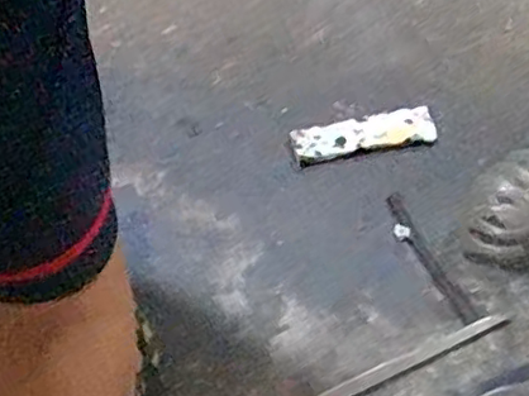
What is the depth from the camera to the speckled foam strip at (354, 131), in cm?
67.0
